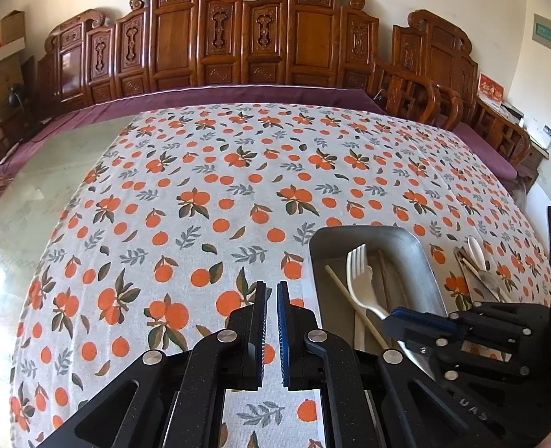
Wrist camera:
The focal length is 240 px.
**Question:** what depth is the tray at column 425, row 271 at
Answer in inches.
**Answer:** 7.9

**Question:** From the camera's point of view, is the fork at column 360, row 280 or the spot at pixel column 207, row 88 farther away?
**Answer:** spot at pixel column 207, row 88

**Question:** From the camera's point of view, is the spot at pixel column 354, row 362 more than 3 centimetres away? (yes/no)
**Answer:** Yes

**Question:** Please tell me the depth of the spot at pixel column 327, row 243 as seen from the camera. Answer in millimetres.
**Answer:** 235

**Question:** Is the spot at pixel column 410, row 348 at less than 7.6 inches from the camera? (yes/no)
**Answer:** Yes

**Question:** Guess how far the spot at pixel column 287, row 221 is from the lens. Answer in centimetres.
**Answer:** 29.8

